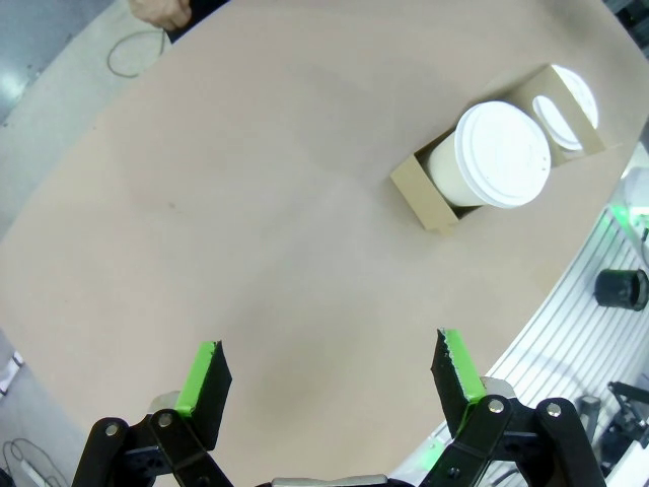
the carrier near column 431, row 196 range from camera: 36.6 centimetres
Distance (the carrier near column 431, row 196, the spot at column 621, row 254): 61.7 centimetres
the spot at column 621, row 254 camera distance: 63.2 centimetres
camera range to the spot at column 483, row 259: 44.5 centimetres
more distant: the spot at column 426, row 240 or the spot at column 553, row 325: the spot at column 553, row 325
closer one (the spot at column 29, row 151, the spot at column 265, row 303): the spot at column 265, row 303
distance from the spot at column 426, row 240 to the spot at column 584, row 40: 51.6 centimetres
the spot at column 584, row 40 camera range: 47.4 centimetres
